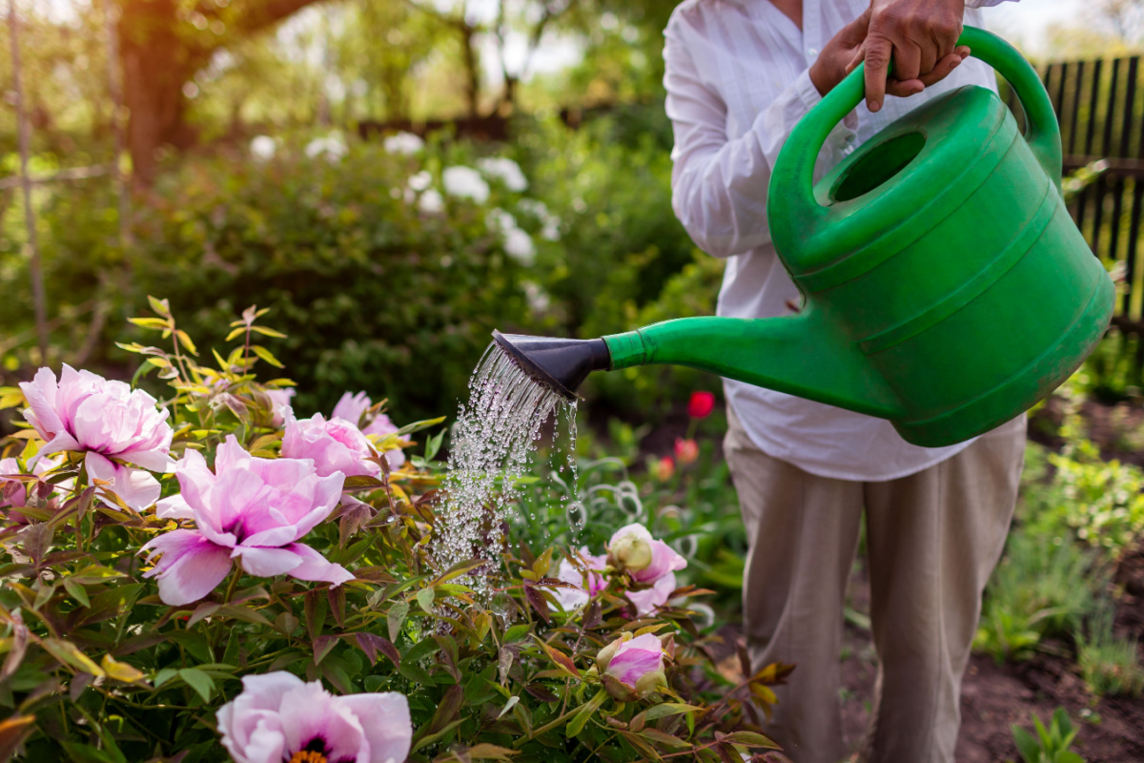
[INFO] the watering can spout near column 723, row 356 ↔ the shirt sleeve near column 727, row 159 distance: 0.305 m
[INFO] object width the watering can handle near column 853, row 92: 0.251 m
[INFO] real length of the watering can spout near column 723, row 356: 0.352 m
